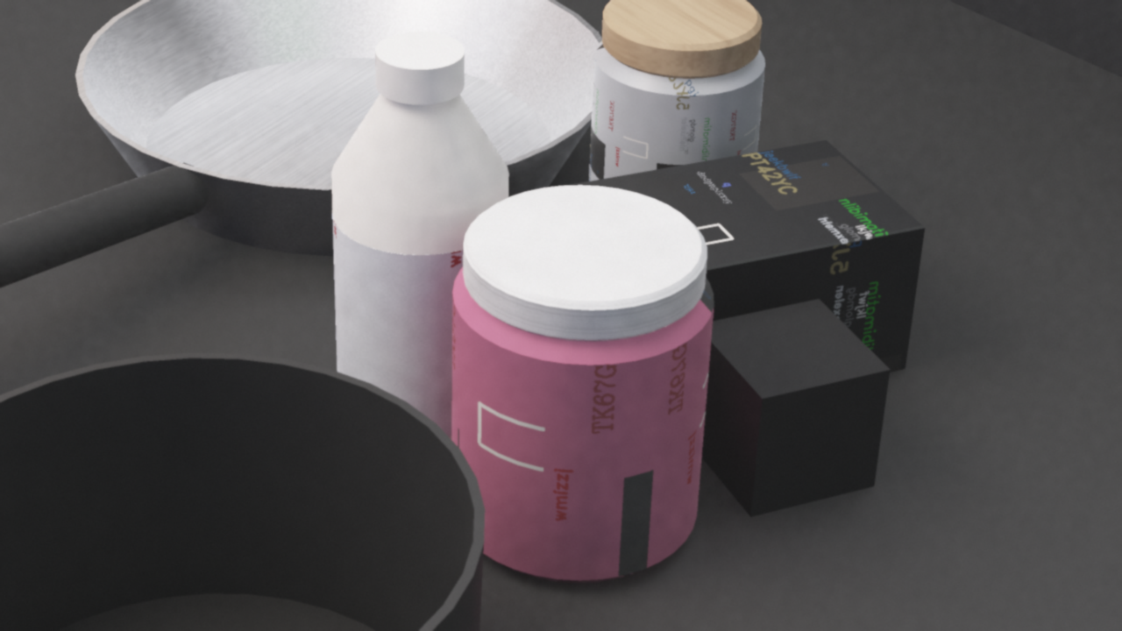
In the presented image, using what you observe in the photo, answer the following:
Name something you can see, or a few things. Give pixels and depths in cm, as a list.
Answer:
- pan (291, 112): 100.0 cm
- cube (791, 407): 73.1 cm

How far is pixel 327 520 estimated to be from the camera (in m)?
0.676

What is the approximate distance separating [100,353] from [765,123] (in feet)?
1.156

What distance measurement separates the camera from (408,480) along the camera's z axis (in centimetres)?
64.4

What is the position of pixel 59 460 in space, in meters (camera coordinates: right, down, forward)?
(-0.155, 0.045, 0.654)

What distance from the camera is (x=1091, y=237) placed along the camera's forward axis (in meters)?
0.930

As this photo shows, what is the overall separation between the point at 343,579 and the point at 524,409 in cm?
8.1

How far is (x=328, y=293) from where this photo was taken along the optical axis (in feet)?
2.855

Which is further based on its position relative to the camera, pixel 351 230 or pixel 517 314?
pixel 351 230

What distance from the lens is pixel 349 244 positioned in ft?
2.391

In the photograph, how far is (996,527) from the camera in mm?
750

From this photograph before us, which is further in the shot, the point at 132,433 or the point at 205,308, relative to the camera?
the point at 205,308

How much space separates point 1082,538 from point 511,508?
20.5cm

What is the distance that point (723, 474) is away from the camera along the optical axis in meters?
0.765

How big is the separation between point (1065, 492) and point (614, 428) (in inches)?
7.54

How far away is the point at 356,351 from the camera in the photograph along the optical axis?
75.0 centimetres

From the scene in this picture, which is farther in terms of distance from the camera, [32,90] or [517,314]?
[32,90]

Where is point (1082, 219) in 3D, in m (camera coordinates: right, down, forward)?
(0.232, -0.043, 0.944)
